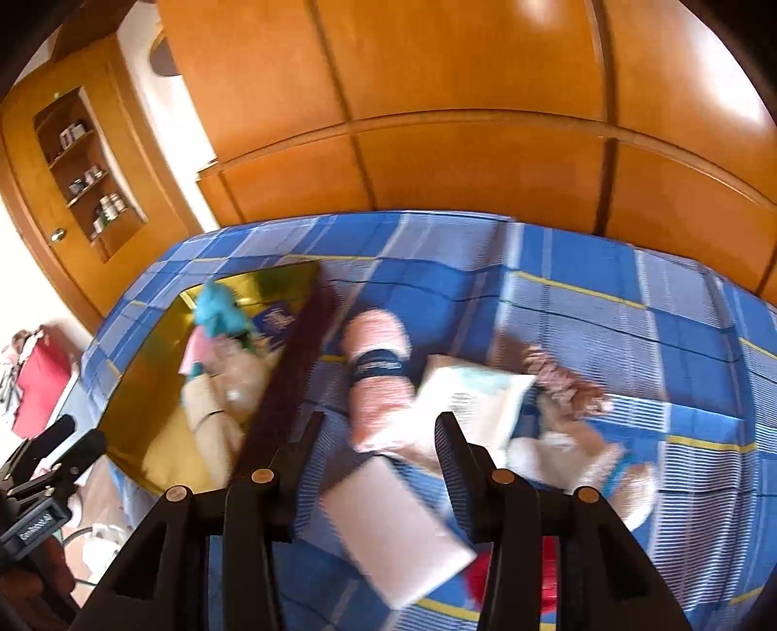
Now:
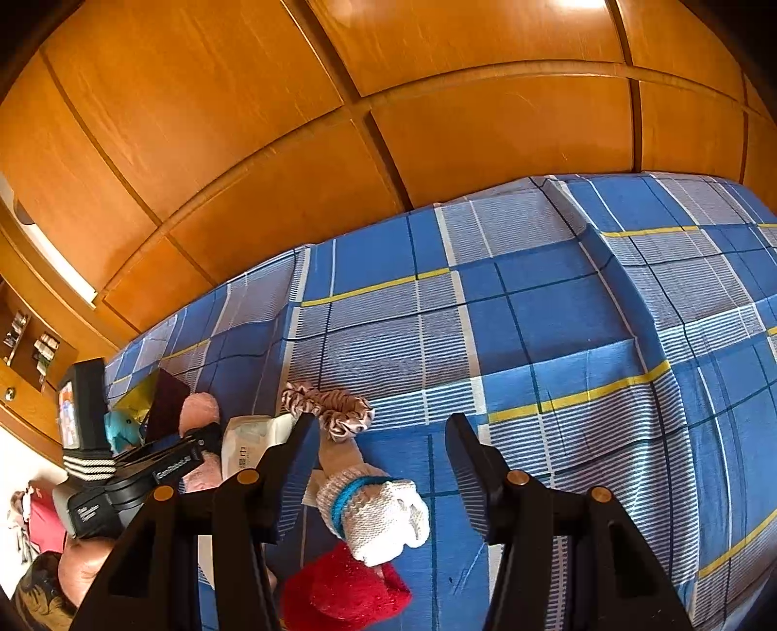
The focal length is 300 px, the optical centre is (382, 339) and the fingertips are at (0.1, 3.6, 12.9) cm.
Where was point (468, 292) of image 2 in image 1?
[660, 334]
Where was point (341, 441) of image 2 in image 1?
[581, 419]
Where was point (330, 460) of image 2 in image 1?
[575, 433]
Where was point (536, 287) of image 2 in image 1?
[699, 353]
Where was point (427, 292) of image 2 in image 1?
[630, 318]
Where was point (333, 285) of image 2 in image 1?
[549, 270]
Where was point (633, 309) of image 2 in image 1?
[746, 399]
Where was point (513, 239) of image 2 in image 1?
[686, 307]
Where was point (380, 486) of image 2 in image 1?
[643, 465]
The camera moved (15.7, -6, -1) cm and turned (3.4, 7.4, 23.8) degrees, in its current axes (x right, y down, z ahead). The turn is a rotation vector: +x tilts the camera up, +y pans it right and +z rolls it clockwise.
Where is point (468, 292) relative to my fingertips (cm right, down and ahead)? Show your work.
In image 1: (660, 334)
Lens distortion: too large to triangulate
Estimated depth ≈ 25.6 cm
Right of the camera ≈ 7.6 cm
Down from the camera ≈ -4.1 cm
Offset = (right, down, depth) - fingertips = (7.6, -4.1, 25.6) - (0.1, 3.6, 12.9) = (7.5, -7.7, 12.7) cm
Would the fingertips close on that exact spot? no
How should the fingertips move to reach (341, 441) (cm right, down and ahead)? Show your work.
In image 1: (581, 419)
Lens distortion: too large to triangulate
Estimated depth ≈ 19.4 cm
Right of the camera ≈ -2.8 cm
Down from the camera ≈ 7.0 cm
Offset = (right, down, depth) - fingertips = (-2.8, 7.0, 19.4) - (0.1, 3.6, 12.9) = (-2.9, 3.4, 6.5) cm
Would the fingertips close on that exact spot? no
